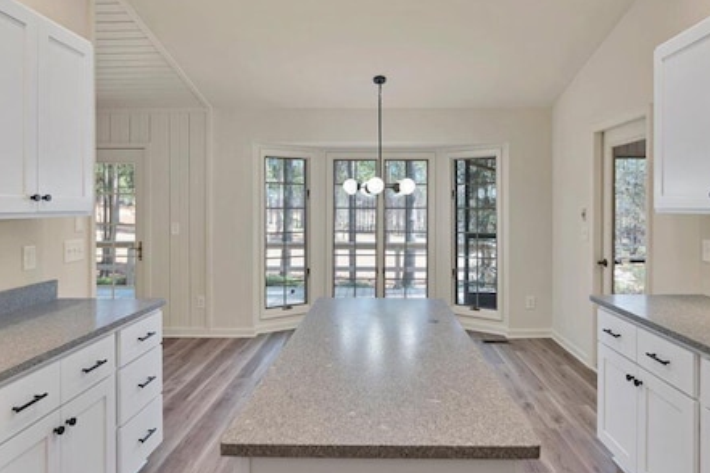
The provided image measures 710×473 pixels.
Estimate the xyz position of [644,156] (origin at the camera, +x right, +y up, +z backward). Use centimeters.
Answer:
(215, 59, -332)

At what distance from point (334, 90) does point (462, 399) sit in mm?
3687

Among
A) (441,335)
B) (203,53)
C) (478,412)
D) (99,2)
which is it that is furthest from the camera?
(203,53)

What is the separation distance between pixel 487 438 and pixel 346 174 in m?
4.42

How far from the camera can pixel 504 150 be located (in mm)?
4775

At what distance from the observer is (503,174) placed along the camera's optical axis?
481 cm

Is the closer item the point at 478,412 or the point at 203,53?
the point at 478,412

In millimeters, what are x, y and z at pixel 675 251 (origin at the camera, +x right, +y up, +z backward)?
(1965, -89, -2785)

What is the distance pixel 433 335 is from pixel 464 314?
345 cm

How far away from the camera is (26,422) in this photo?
1.63 metres

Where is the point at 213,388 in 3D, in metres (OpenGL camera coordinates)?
(-1.07, -1.14, -3.65)

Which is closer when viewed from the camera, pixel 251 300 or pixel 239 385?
pixel 239 385

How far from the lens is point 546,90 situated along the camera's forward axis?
14.3 feet

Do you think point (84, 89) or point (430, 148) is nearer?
point (84, 89)

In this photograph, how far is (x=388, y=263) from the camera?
5402 mm

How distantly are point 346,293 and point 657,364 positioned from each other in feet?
12.2

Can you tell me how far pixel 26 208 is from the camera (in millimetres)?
1981

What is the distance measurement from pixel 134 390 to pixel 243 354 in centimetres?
211

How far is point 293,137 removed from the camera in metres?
4.88

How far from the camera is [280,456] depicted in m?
1.10

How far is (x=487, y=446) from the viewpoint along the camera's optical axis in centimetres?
108

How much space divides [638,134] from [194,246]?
163 inches

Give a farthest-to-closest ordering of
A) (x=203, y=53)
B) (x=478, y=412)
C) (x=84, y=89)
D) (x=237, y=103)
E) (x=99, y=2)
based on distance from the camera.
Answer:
(x=237, y=103) → (x=203, y=53) → (x=99, y=2) → (x=84, y=89) → (x=478, y=412)
